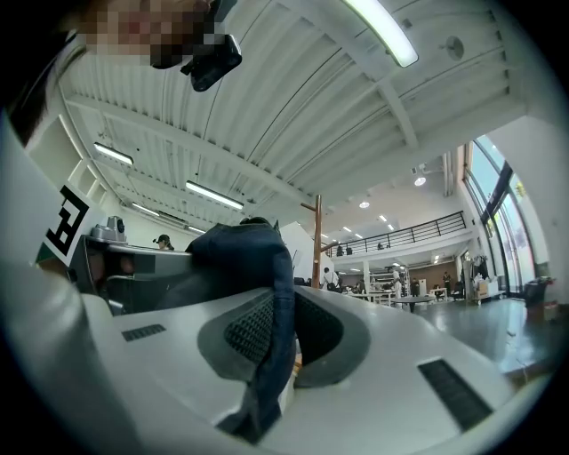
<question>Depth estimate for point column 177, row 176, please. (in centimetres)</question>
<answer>I'd estimate 254 cm.</answer>
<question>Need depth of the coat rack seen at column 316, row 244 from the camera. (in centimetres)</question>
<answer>Roughly 61 cm.</answer>
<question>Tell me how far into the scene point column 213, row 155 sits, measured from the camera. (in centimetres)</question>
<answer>The camera is 179 cm from point column 213, row 155.</answer>
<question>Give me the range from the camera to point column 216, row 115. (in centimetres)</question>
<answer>The camera is 136 cm from point column 216, row 115.</answer>
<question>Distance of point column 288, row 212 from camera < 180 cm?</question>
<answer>Nope</answer>
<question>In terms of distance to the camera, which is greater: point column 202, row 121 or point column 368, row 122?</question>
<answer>Point column 202, row 121 is deeper.</answer>
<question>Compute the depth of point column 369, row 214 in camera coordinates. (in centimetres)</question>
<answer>Approximately 573 cm.</answer>
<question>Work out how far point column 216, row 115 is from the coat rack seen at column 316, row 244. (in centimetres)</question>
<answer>It comes to 198 cm.</answer>
